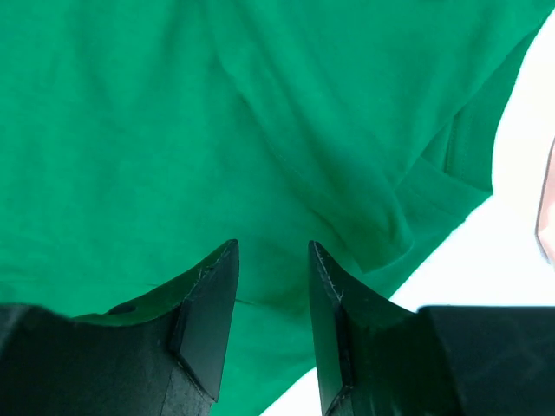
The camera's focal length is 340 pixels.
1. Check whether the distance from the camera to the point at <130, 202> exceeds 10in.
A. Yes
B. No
B. No
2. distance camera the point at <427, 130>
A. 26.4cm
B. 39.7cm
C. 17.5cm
C. 17.5cm
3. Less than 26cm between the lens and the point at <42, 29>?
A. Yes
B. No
A. Yes
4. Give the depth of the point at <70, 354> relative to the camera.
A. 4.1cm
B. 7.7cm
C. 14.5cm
A. 4.1cm
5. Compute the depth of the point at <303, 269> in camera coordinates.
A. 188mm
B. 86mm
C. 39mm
A. 188mm
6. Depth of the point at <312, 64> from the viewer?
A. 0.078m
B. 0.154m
B. 0.154m
